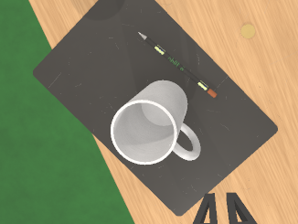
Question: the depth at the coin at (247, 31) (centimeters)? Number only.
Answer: 34.2

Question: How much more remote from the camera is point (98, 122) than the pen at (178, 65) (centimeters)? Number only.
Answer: 6.3

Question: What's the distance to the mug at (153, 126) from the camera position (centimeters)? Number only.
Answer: 40.1

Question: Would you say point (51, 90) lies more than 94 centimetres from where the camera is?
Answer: No

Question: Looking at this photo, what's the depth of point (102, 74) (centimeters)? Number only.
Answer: 41.2

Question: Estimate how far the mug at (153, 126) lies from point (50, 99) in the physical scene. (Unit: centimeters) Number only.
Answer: 89.4

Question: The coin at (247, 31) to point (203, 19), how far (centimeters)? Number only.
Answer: 6.5

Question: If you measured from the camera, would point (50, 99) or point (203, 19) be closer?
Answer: point (203, 19)

